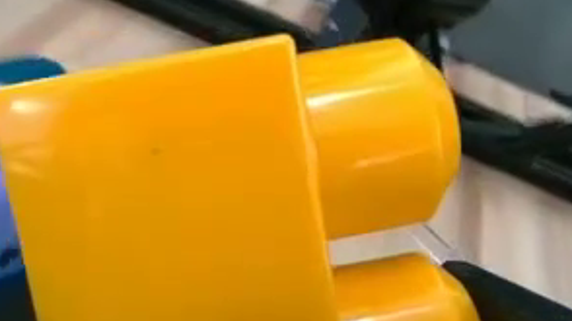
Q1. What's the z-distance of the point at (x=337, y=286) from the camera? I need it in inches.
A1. That's 3.5 inches.

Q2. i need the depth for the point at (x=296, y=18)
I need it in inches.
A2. It's roughly 27.6 inches from the lens.

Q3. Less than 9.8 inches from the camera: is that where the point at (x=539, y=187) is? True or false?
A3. False

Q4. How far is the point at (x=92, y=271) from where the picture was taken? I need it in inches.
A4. Estimated at 2.9 inches.

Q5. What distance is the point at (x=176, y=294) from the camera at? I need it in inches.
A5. Estimated at 2.9 inches.

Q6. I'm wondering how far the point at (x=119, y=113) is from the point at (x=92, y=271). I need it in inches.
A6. approx 0.7 inches

